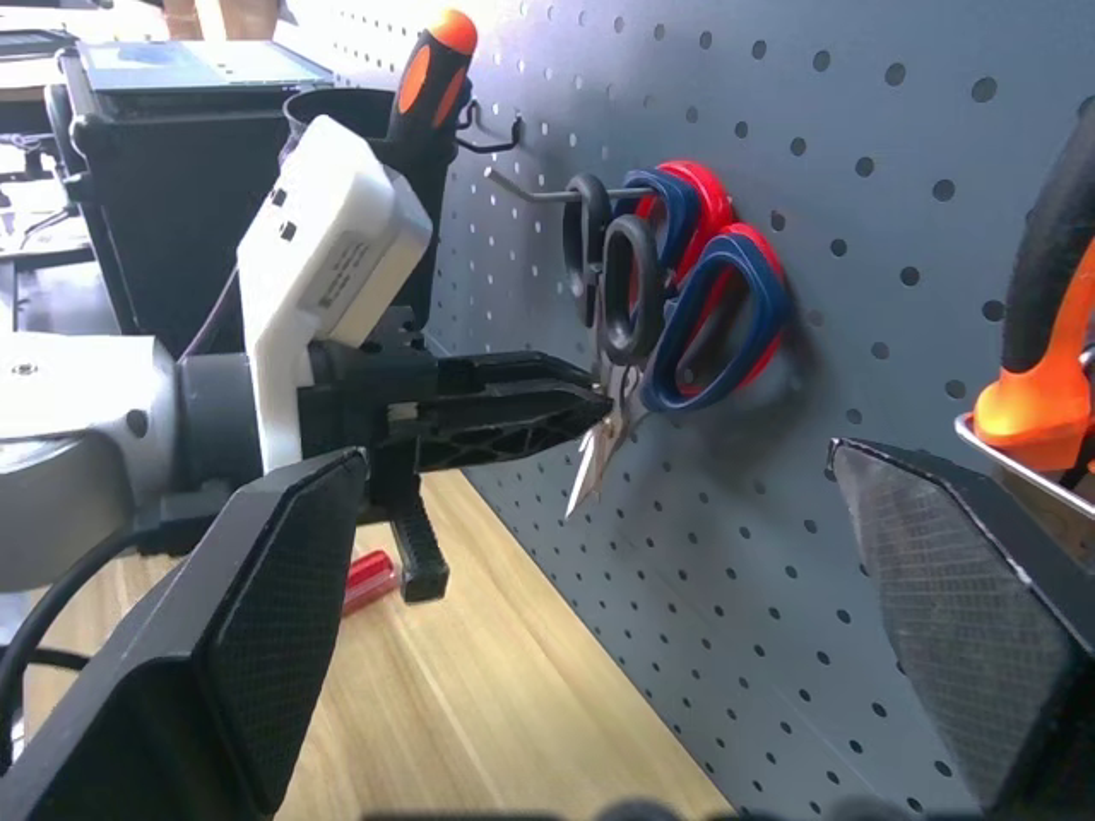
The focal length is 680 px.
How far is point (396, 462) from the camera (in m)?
0.21
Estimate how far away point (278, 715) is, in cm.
7.3
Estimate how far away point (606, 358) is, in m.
0.28
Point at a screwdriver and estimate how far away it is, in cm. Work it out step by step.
Pixel: (435, 72)
Edge pixels: (405, 70), (461, 86)
Size in pixels = √((461 - 405)² + (86 - 70)²) = 58 px
True size ≈ 2.4 cm
Distance = focal length · true size / size in pixels = 680 · 2.4 / 58 = 28.1 cm
